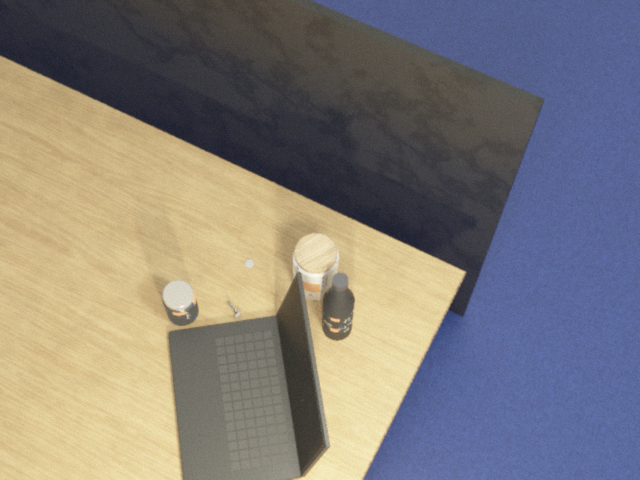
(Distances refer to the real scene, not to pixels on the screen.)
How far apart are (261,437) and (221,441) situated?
75 millimetres

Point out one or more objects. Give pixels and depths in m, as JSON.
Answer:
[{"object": "jar", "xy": [180, 302], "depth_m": 1.933}, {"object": "laptop", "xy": [250, 396], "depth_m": 1.940}]

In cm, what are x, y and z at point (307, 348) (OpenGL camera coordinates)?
(-2.2, -19.1, -179.2)

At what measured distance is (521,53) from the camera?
3071 millimetres

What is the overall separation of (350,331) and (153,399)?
40.3 cm

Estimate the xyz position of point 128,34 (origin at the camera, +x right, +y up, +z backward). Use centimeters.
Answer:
(-43.2, 46.4, -229.2)

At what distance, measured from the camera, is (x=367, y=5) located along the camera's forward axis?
3.144m

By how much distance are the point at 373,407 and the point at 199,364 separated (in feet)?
1.135

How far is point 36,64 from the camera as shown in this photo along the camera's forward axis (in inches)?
104.95

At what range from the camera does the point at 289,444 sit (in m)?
1.901

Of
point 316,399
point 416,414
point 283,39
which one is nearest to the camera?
point 316,399

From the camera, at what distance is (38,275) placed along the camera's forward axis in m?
2.059

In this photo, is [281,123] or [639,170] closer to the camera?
[281,123]

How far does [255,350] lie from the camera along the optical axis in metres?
1.981

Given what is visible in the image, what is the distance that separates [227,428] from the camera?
191.2cm

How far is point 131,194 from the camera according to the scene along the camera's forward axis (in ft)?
7.029

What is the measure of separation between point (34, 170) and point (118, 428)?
0.604 m

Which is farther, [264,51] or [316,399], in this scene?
[264,51]
